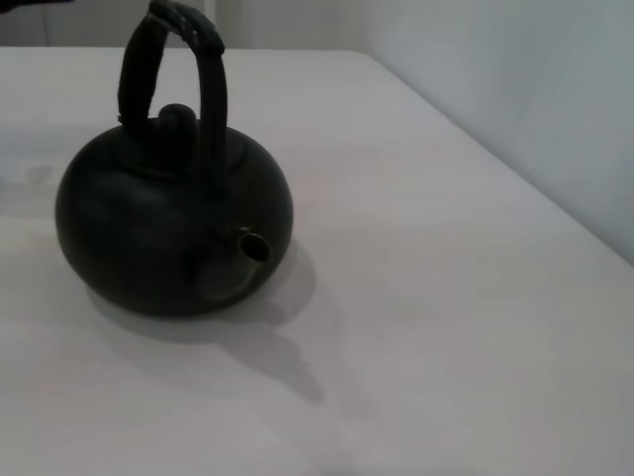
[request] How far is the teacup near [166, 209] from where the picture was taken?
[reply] No teacup in view, so I can't say.
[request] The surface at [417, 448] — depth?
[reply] Approximately 28.1 centimetres.
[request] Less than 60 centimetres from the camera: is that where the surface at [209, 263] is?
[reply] Yes.
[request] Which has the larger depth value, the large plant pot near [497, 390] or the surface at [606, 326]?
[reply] I don't see any large plant pot in this image.
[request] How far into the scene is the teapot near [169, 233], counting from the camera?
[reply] Approximately 28.7 centimetres.
